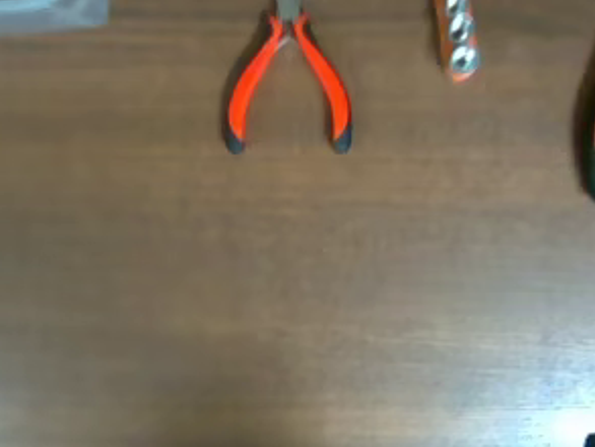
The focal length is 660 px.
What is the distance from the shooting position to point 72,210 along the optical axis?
0.411 metres

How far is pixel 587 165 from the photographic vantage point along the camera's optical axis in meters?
0.389

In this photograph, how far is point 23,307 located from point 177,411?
4.76 inches

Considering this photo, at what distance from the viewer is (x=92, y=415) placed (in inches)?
16.58

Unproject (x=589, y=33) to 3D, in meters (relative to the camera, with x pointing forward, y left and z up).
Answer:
(0.388, -0.166, 0.109)

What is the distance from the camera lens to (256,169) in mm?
403

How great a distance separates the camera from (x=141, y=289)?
0.412 m

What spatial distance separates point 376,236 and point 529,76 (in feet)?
0.419

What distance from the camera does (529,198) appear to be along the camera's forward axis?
397 millimetres

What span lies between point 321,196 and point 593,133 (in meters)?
0.156

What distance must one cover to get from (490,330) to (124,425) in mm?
238

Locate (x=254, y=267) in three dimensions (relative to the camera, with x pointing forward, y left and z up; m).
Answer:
(0.408, 0.027, -0.027)

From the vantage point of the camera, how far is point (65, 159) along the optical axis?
0.408 metres

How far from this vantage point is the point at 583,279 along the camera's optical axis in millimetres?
399

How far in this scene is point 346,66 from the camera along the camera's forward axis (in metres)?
0.395

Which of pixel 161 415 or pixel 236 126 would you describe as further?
pixel 161 415

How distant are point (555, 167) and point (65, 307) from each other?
312mm

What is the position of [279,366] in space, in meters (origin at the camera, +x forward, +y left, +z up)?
(0.412, 0.012, -0.089)

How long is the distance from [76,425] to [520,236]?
30.4 centimetres
